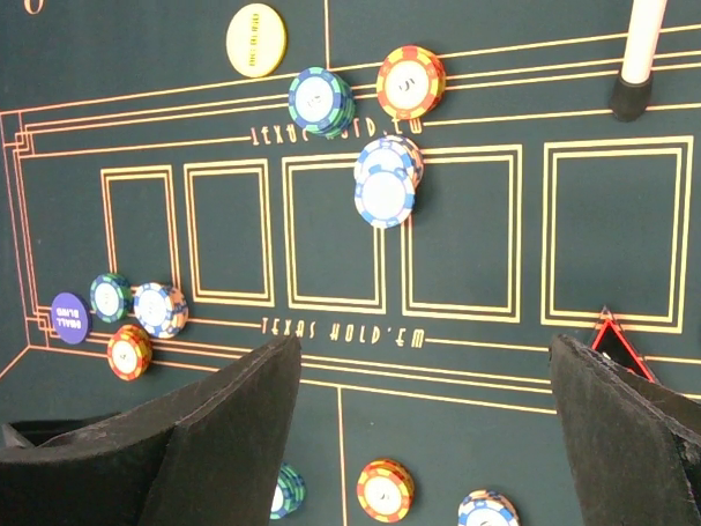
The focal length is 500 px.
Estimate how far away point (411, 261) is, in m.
0.332
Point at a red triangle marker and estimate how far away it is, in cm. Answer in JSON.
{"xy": [618, 343], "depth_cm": 28.8}
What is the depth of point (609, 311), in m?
0.290
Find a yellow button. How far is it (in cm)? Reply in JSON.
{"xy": [256, 41], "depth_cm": 34.6}
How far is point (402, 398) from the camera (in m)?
0.349
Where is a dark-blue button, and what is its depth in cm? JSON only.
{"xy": [69, 318], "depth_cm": 45.3}
